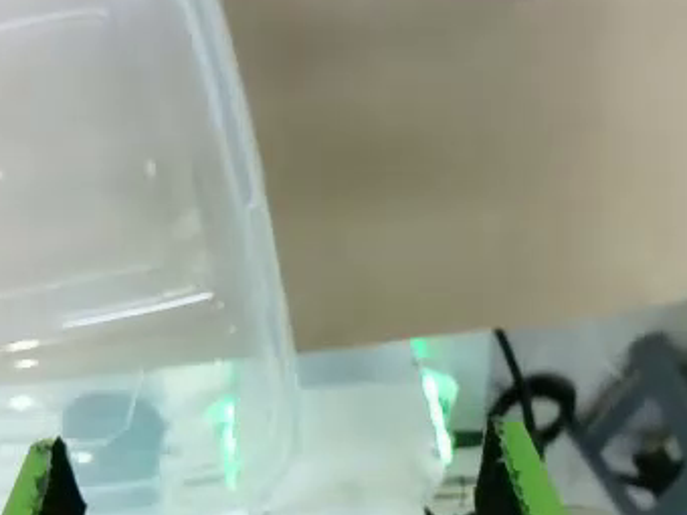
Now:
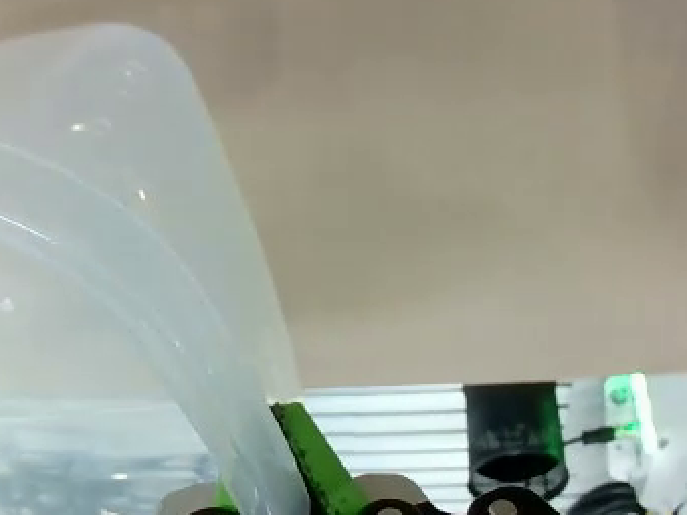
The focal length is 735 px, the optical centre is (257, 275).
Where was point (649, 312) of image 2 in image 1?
[62, 293]
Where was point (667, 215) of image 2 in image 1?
[22, 168]
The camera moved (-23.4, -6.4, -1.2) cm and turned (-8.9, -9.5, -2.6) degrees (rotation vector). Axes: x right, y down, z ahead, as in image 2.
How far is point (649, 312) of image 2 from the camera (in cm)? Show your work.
In image 1: (62, 293)
Lens distortion: too large to triangulate
Estimated depth ≈ 34.1 cm
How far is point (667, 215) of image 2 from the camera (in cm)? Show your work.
In image 1: (22, 168)
Lens distortion: too large to triangulate
Estimated depth ≈ 30.2 cm
